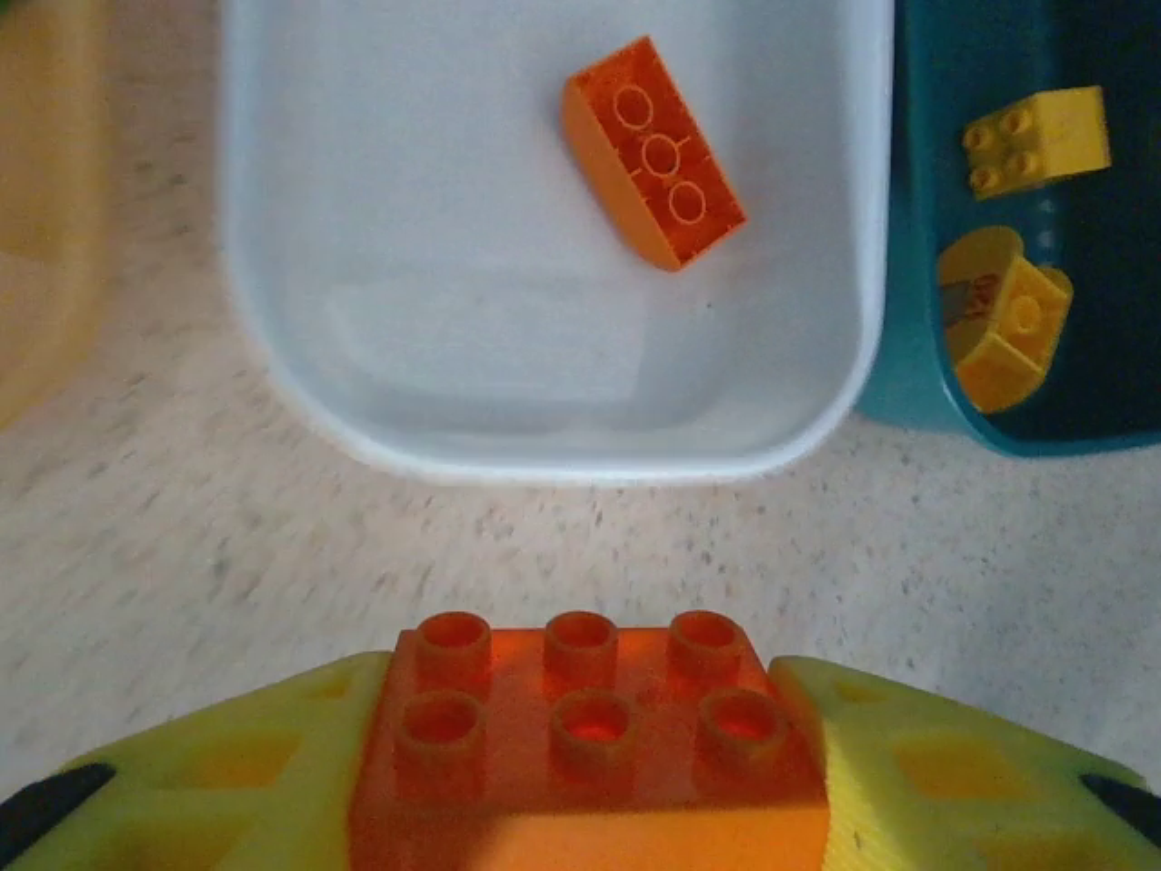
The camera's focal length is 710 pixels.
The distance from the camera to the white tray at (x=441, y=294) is 20.8 cm.
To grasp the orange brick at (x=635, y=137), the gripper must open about 3.6 cm.
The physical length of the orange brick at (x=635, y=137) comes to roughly 6.3 cm.
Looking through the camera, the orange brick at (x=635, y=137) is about 21.4 cm away.
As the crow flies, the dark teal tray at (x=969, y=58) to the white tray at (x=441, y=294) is 25.0 cm.
